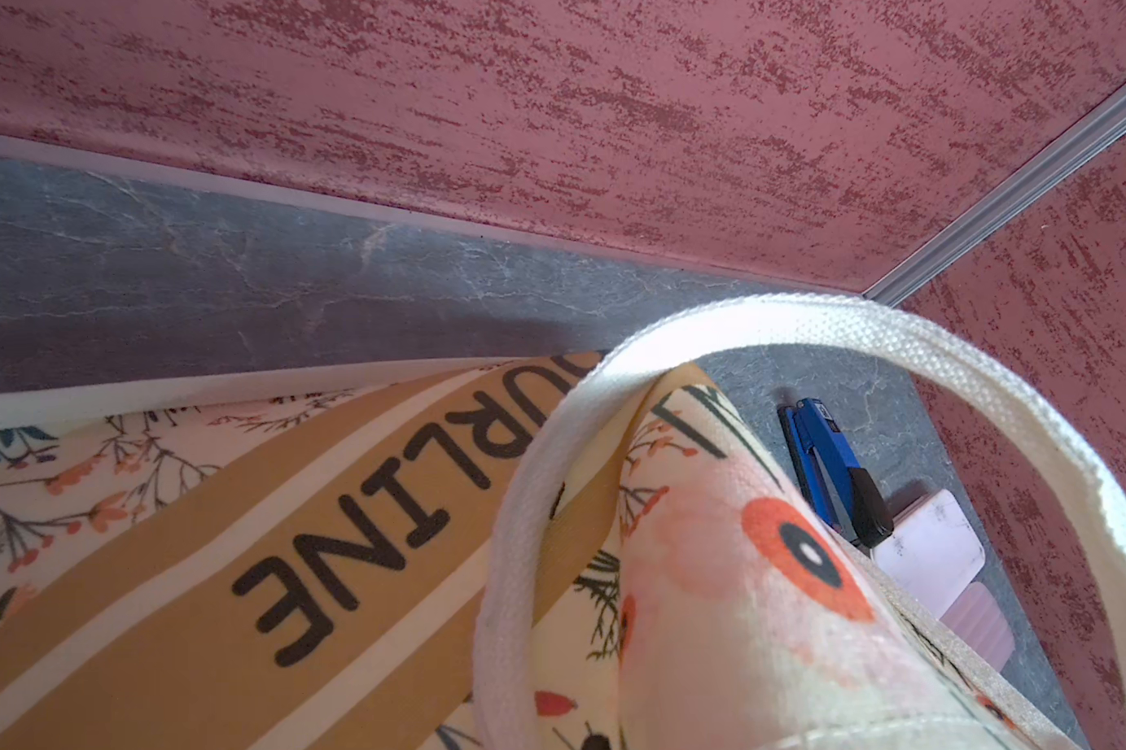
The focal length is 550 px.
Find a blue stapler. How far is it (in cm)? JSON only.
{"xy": [814, 439], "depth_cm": 53.1}
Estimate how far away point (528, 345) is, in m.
0.427
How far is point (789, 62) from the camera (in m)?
0.421
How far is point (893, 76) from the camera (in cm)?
46.7
